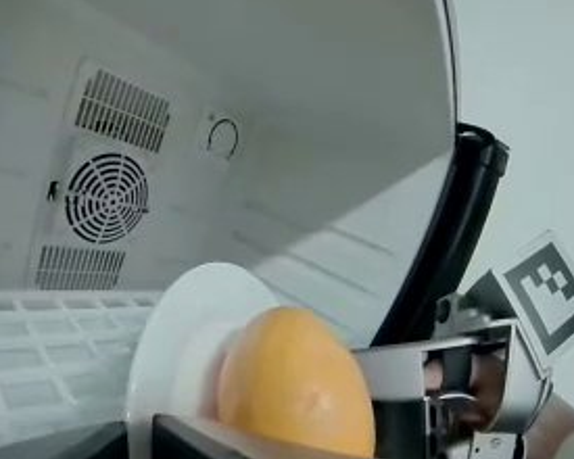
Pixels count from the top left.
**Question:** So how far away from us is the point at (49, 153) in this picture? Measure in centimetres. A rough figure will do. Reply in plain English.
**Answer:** The z-distance from the camera to the point at (49, 153) is 18 centimetres.

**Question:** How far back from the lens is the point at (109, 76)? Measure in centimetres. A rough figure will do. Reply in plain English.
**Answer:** The point at (109, 76) sits 21 centimetres from the camera.

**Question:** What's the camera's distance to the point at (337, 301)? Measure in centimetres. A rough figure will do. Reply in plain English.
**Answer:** The distance from the camera to the point at (337, 301) is 32 centimetres.

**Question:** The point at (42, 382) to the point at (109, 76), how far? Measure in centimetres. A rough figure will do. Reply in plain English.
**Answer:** The distance separating the point at (42, 382) and the point at (109, 76) is roughly 22 centimetres.

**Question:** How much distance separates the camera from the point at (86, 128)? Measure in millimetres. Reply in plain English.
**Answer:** The z-distance from the camera to the point at (86, 128) is 203 millimetres.

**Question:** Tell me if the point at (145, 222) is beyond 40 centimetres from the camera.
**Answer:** No

